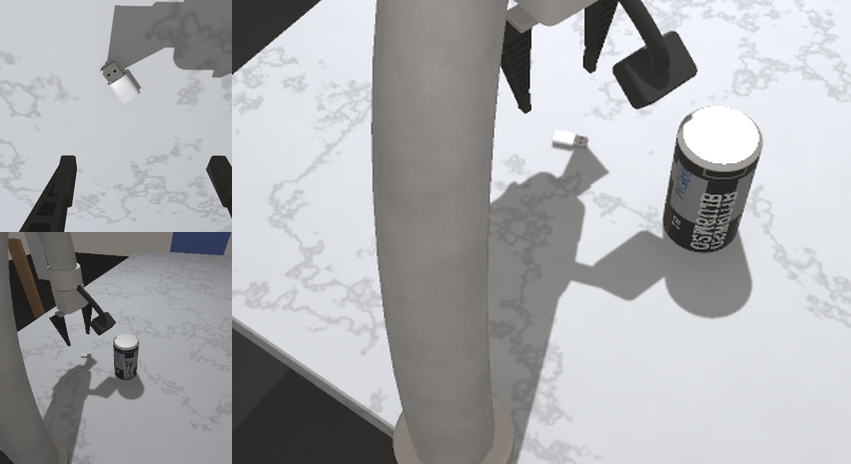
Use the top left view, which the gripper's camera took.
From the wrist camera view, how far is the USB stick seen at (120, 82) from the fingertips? 2.6 inches.
